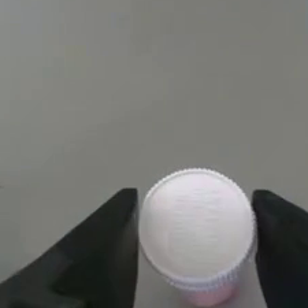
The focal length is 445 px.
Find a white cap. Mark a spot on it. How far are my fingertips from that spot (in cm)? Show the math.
Where the fingertips would meet: pixel (196, 208), depth ≈ 11.0 cm
White cap: pixel (192, 229), depth ≈ 10.0 cm
Ahead = object depth − fingertip depth = 10.0 − 11.0 = -1.0 cm
Right of the fingertips ≈ -0.2 cm
Down from the fingertips ≈ 0.3 cm
Total distance = √(ahead² + right² + down²) = √((-1.0)² + (-0.2)² + 0.3²) = 1.1 cm
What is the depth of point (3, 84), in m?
0.210
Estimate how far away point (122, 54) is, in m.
0.208
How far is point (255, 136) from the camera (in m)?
0.180
